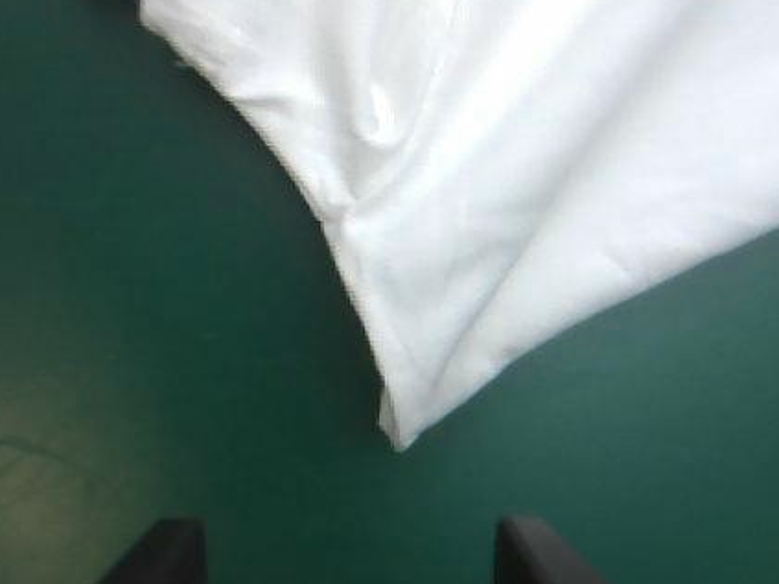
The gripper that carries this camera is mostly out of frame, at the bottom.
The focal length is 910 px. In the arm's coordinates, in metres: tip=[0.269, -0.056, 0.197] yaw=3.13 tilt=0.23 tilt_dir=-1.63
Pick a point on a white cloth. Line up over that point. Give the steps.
White cloth: pixel (522, 131)
Spot straight below the gripper: (346, 402)
Offset right in the picture ≈ 0.040 m
Offset up in the picture ≈ 0.066 m
Picture right, in the arm's axes = (cos(yaw), sin(yaw)) = (cos(3.13), sin(3.13)) = (-1.000, 0.012)
Picture up, in the arm's axes = (-sin(yaw), cos(yaw)) = (-0.012, -1.000)
Move = offset right × picture right + offset up × picture up = 0.040 × (-1.000, 0.012) + 0.066 × (-0.012, -1.000) = (-0.041, -0.066) m
Target = tip + move = (0.269, -0.056) + (-0.041, -0.066) = (0.228, -0.122) m
Distance to move = √((-0.041)² + (-0.066)²) = 0.078 m
Lined up before the move (within 0.02 m)? 0.078 ≥ 0.02, so no
